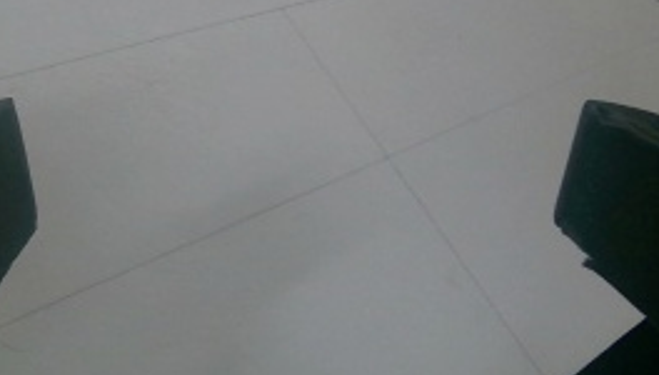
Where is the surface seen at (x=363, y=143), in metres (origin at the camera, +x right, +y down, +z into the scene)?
(0.014, -0.019, 0.240)

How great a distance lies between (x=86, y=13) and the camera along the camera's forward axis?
0.224m

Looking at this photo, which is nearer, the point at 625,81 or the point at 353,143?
the point at 353,143

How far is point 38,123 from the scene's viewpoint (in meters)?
0.193

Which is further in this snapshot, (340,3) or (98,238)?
(340,3)

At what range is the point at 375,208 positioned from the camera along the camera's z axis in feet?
0.740

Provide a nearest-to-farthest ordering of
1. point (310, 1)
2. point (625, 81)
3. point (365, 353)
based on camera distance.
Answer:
point (365, 353), point (310, 1), point (625, 81)

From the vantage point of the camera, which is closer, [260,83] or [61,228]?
[61,228]

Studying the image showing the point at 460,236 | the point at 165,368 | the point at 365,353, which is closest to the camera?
the point at 165,368

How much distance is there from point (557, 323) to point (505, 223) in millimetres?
44

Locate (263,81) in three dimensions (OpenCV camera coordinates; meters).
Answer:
(-0.030, -0.047, 0.238)

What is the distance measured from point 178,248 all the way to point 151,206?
1.9 cm

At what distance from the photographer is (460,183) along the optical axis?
0.811 feet

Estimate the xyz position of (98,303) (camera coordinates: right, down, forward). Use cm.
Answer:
(-7.6, 3.8, 17.1)

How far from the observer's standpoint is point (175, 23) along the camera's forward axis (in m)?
0.238

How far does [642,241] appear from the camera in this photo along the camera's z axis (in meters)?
0.083

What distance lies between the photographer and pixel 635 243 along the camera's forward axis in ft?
0.278

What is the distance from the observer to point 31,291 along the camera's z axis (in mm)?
165

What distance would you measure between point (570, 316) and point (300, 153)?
4.98 inches

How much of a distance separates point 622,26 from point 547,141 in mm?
124

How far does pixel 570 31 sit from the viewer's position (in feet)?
1.077

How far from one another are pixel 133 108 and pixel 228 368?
0.351ft

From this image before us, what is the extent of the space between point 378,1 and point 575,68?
11.5cm
